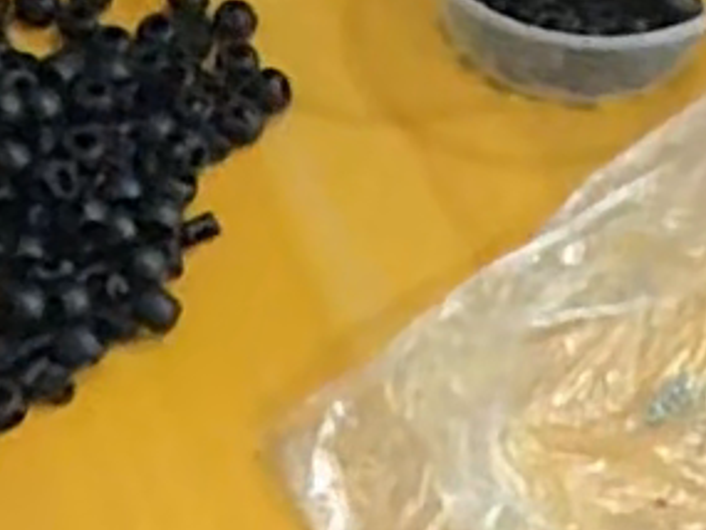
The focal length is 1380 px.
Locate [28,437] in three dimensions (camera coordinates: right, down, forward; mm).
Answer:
(-107, 57, 477)

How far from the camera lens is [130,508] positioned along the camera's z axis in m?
0.462

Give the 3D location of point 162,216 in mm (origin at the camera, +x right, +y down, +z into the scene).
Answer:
(-68, -17, 517)

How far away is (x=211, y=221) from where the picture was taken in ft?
1.703

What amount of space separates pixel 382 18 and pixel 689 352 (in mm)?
202

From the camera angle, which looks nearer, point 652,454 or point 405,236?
point 652,454

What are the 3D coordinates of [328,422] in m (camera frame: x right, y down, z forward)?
(-0.008, 0.052, 0.463)

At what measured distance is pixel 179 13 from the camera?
58.6cm

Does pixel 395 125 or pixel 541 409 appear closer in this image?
pixel 541 409

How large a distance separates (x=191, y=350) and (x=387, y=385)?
74 mm

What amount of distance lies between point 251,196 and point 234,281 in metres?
0.037

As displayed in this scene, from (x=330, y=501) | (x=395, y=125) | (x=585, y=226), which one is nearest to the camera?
(x=330, y=501)

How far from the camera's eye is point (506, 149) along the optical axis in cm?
54.6

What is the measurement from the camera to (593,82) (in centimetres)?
56.2

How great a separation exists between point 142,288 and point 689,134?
0.212 metres

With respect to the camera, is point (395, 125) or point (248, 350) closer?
point (248, 350)

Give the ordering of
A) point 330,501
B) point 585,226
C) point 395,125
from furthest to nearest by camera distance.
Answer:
1. point 395,125
2. point 585,226
3. point 330,501

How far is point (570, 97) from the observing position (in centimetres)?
56.3

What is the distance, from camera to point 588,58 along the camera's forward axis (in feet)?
1.831

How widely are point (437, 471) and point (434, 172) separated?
0.133m

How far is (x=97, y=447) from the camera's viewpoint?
0.475 meters

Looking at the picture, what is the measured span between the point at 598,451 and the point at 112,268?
0.182 meters

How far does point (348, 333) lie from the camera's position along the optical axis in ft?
1.633
